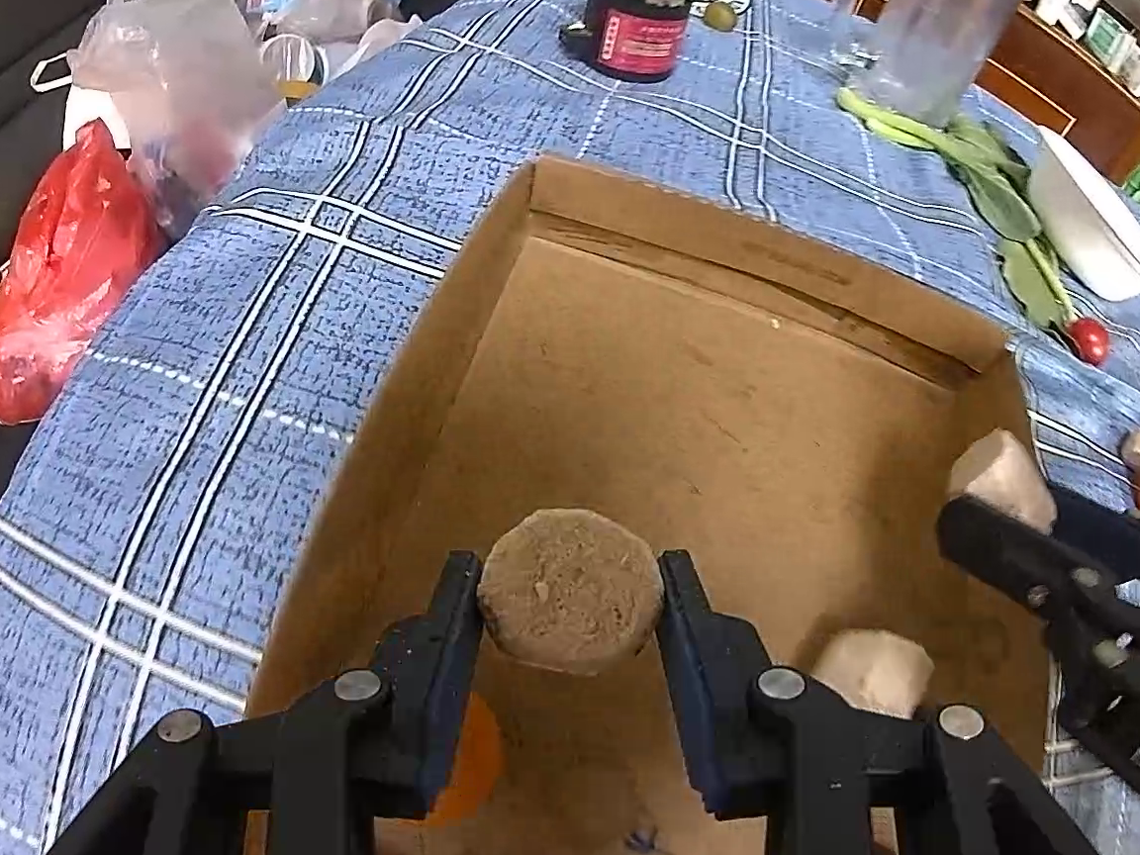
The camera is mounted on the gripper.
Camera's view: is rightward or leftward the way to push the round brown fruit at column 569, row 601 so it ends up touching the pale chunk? Rightward
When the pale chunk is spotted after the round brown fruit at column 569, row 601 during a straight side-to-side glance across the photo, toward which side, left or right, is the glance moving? Right
